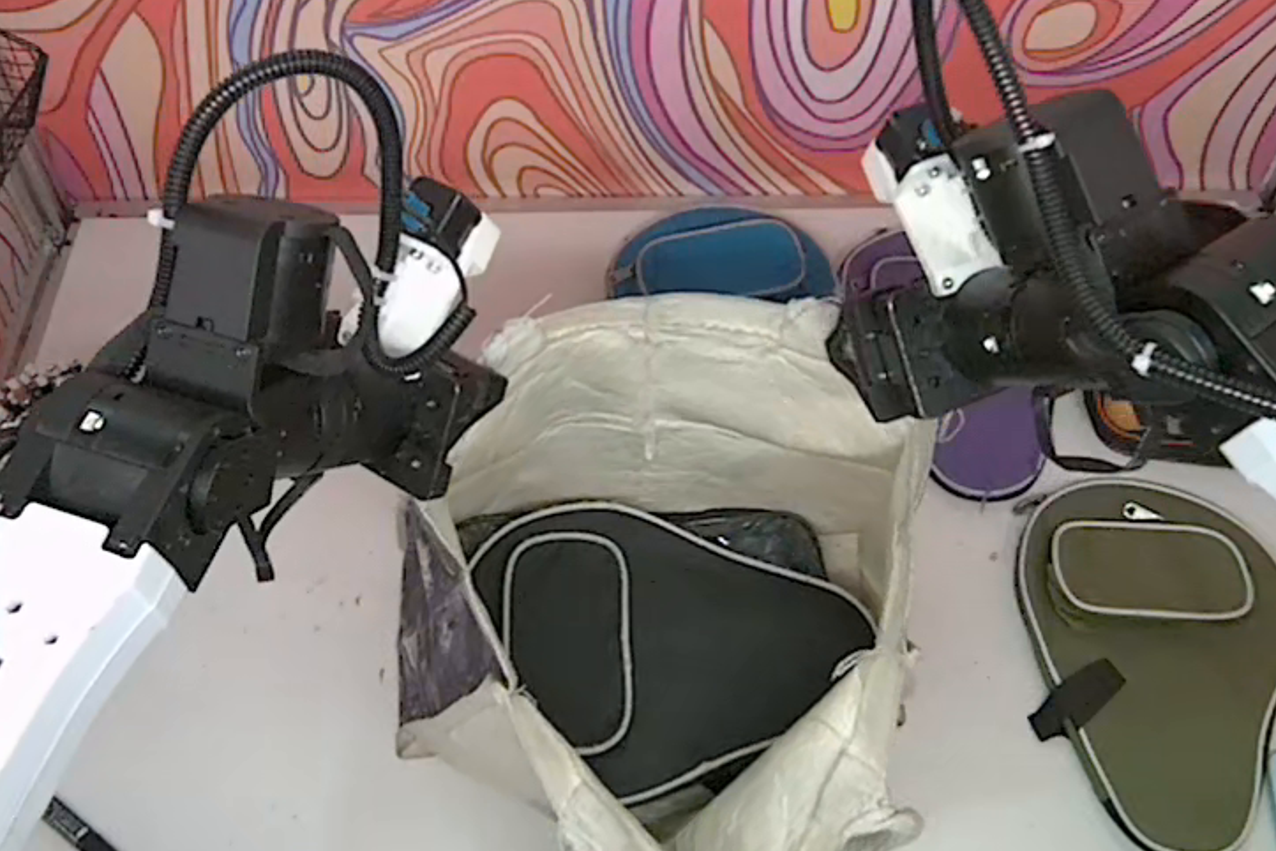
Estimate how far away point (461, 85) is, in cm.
116.0
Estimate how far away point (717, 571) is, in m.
0.879
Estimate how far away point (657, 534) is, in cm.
88.6
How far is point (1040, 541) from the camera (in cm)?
97.5
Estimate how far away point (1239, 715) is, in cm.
89.3
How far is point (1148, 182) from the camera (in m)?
0.524
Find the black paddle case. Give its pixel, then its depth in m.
(655, 654), 0.834 m
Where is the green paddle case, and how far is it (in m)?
(1128, 571), 0.981 m
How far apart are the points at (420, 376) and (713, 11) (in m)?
0.594
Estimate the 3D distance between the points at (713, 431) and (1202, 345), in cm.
41.7
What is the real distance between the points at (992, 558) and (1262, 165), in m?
0.537
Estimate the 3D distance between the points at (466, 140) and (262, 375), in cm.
70.3
